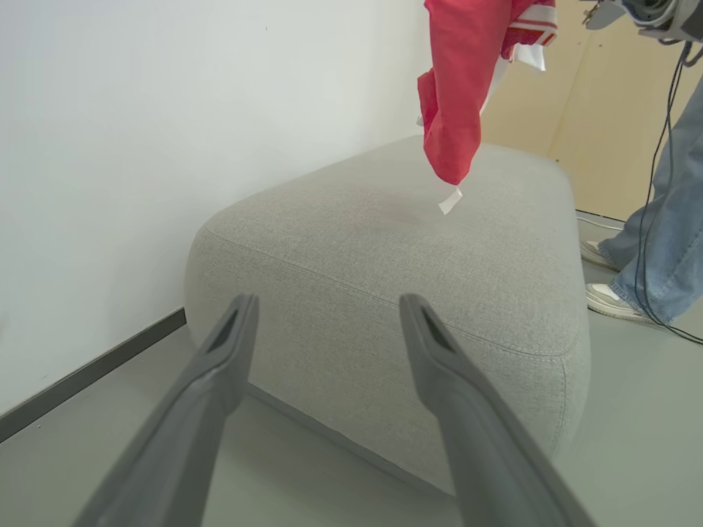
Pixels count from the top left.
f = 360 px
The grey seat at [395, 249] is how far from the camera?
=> 46.2 cm
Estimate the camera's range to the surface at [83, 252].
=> 56.6 cm
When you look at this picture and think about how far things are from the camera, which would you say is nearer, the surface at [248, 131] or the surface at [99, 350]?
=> the surface at [99, 350]
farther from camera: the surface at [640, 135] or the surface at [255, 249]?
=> the surface at [640, 135]
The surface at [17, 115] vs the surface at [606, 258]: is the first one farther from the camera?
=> no
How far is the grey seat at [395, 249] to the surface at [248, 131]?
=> 53.8 cm
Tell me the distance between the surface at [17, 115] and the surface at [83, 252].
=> 22.1 cm
